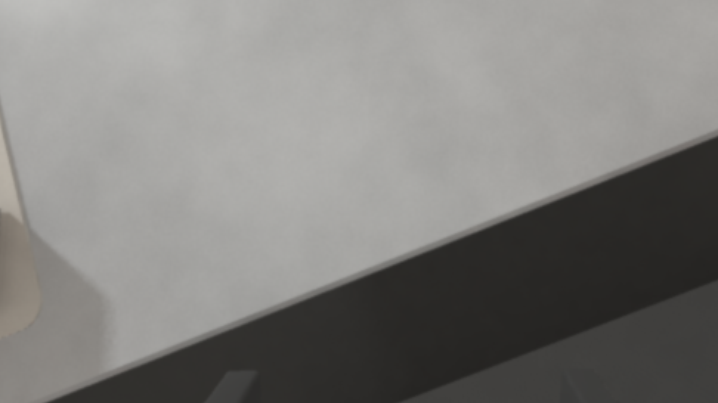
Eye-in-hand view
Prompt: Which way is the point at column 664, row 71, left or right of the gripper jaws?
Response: right

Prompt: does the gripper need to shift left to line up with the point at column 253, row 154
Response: yes

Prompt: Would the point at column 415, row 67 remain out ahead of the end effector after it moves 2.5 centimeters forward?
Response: yes

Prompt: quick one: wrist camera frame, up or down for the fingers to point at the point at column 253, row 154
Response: up

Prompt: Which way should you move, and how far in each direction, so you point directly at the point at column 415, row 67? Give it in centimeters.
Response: right by 0.2, then up by 9.8

